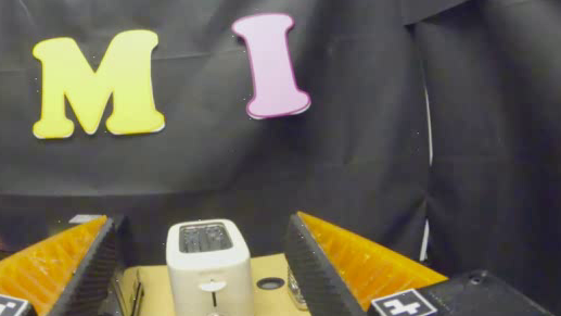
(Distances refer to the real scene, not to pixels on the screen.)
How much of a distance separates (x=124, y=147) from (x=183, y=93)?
215mm

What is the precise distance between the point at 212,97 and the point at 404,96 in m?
0.536

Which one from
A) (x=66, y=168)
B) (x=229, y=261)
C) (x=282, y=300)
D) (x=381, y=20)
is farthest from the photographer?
(x=381, y=20)

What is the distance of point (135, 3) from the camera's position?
78.5cm

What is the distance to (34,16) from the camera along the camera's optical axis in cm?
69.5

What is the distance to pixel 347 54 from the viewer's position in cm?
91.1

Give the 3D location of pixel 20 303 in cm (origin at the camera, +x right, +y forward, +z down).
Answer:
(-6.2, 6.5, 4.9)

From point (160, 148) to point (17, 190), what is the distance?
1.370 ft

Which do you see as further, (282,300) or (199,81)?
(199,81)

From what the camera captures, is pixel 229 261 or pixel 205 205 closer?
pixel 229 261

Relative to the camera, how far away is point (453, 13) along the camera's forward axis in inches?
29.40

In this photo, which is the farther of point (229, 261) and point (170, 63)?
point (170, 63)

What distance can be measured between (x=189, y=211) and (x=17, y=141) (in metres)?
0.498

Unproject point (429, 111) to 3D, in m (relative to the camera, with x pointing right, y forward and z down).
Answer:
(0.443, 0.954, -0.127)

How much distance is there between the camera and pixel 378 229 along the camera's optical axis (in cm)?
96.6

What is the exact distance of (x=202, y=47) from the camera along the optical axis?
2.751 ft

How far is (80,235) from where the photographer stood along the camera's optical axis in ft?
0.411

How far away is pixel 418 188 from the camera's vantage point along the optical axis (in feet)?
3.206

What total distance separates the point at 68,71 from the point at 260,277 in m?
0.747

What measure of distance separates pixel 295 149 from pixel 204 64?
0.340 metres

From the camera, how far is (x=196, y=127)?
2.762 feet

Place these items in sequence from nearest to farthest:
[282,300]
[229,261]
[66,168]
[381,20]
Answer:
[229,261] < [282,300] < [66,168] < [381,20]

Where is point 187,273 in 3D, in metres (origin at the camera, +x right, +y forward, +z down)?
(-0.124, 0.479, 0.198)
